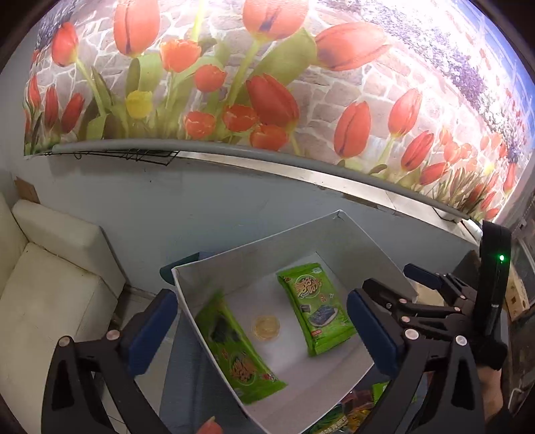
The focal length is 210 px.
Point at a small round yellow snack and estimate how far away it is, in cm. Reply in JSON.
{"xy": [266, 327], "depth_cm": 27.0}
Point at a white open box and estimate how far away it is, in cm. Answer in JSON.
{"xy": [253, 257], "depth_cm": 27.3}
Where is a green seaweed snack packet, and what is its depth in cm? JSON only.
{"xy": [316, 306], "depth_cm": 29.8}
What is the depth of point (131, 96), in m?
0.21
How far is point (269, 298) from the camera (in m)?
0.32
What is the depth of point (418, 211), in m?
0.42
